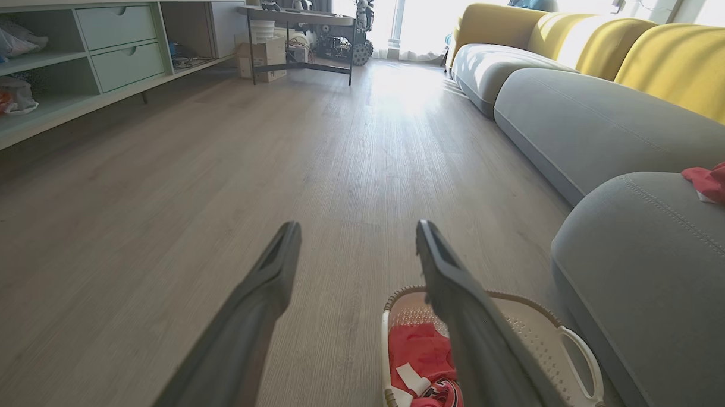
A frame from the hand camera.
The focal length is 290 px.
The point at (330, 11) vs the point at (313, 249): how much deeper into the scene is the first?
about 248.4 centimeters

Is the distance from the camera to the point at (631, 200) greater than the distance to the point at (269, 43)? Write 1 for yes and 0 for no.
0

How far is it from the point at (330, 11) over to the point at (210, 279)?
about 353.4 centimeters

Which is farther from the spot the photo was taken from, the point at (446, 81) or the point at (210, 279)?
the point at (446, 81)

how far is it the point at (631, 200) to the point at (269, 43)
about 223.7 centimeters

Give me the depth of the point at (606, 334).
about 49.8 centimeters

